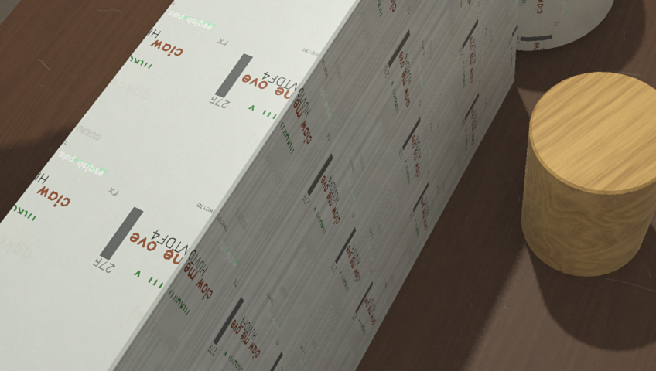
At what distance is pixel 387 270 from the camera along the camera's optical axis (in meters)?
0.341

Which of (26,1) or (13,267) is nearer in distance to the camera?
(13,267)

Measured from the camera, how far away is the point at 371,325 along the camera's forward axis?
13.88 inches

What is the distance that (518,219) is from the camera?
379 mm

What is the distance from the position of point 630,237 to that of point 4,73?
36.2 centimetres

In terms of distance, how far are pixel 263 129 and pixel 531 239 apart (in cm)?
19.6

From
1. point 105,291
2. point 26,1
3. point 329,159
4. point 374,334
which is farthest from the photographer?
point 26,1

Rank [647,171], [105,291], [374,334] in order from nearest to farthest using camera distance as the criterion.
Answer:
1. [105,291]
2. [647,171]
3. [374,334]

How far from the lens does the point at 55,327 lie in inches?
7.28

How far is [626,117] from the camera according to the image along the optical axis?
305mm

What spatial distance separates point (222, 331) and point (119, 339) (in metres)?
0.044

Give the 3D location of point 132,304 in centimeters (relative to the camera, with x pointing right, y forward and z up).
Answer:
(-4.5, 18.4, -2.7)

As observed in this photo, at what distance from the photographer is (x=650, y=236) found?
365mm

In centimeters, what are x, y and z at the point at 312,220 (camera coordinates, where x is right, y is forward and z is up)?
(-0.5, 24.8, -1.1)

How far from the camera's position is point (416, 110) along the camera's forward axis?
29.5 cm

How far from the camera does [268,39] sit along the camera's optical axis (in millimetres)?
216

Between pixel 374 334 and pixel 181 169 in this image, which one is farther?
pixel 374 334

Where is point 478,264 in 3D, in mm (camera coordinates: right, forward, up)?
(69, 372, -37)

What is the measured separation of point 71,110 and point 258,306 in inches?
10.51

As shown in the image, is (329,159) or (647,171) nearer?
(329,159)

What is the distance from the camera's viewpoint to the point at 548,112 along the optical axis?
0.312 m

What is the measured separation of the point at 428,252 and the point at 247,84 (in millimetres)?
192

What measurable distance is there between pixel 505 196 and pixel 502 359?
8.0 cm
